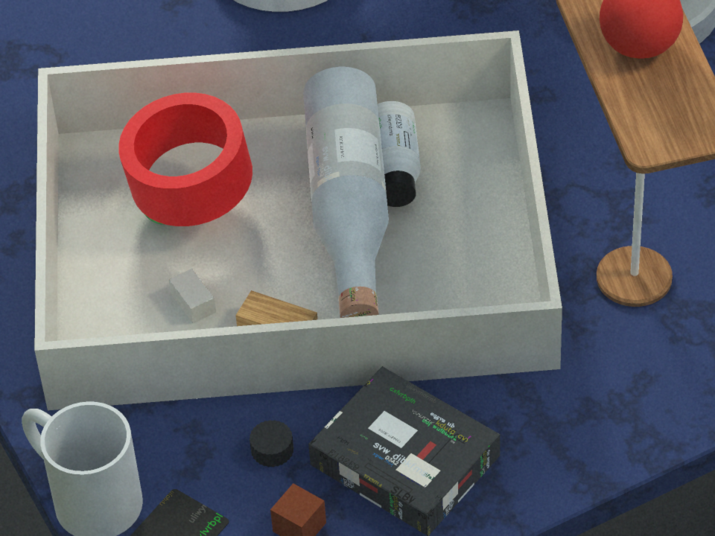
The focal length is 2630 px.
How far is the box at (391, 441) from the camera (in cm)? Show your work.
True span ~ 11.6 cm
Edges: (340, 410), (469, 488)
Apparent span = sqrt((469 - 340)**2 + (488 - 410)**2) = 151 px
Depth = focal length * true span / apparent span = 2630 * 11.6 / 151 = 202.0 cm
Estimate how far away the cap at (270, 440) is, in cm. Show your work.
True span ~ 3.6 cm
Edges: (269, 420), (273, 466)
Apparent span = sqrt((273 - 269)**2 + (466 - 420)**2) = 46 px
Depth = focal length * true span / apparent span = 2630 * 3.6 / 46 = 205.8 cm
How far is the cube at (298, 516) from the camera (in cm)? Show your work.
True span ~ 4.0 cm
Edges: (275, 503), (320, 528)
Apparent span = sqrt((320 - 275)**2 + (528 - 503)**2) = 51 px
Depth = focal length * true span / apparent span = 2630 * 4.0 / 51 = 206.3 cm
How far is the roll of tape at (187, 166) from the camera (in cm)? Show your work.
True span ~ 11.0 cm
Edges: (168, 96), (202, 222)
Apparent span = sqrt((202 - 168)**2 + (222 - 96)**2) = 131 px
Depth = focal length * true span / apparent span = 2630 * 11.0 / 131 = 220.8 cm
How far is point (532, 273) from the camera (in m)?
2.112
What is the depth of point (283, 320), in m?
2.064
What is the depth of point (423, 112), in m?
2.232
